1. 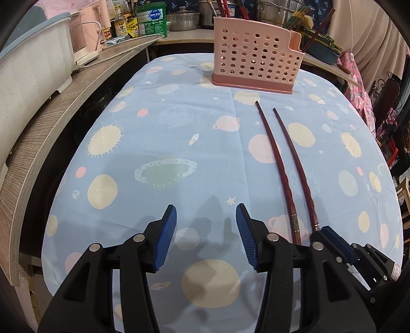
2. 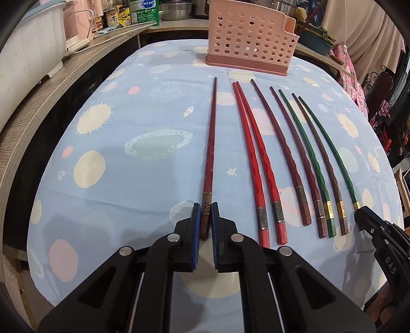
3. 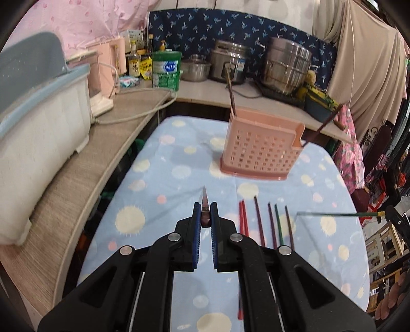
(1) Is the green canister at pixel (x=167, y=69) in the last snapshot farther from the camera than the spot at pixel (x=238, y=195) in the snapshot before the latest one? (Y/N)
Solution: Y
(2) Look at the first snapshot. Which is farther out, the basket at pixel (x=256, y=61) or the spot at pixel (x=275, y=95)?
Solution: spot at pixel (x=275, y=95)
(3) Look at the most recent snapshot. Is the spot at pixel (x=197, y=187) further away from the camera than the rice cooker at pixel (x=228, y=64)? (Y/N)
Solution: N
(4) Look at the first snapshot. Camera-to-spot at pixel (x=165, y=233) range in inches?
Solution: 3.5
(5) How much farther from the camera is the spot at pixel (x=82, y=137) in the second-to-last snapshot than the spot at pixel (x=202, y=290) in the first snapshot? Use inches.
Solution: 2.0
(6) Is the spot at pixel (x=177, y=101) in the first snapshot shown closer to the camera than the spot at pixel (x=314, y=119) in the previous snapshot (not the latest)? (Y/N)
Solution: N
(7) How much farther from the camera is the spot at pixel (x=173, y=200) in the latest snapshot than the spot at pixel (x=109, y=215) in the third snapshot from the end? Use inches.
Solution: 6.3
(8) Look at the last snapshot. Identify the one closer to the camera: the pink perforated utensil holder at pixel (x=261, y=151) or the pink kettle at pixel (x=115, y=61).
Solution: pink perforated utensil holder
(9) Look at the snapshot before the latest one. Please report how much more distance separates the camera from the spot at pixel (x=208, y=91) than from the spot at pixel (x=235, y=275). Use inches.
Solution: 4.4
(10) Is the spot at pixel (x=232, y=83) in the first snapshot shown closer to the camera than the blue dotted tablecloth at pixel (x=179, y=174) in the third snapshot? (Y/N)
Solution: Y
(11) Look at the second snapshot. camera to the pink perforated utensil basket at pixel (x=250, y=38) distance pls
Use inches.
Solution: 8.4
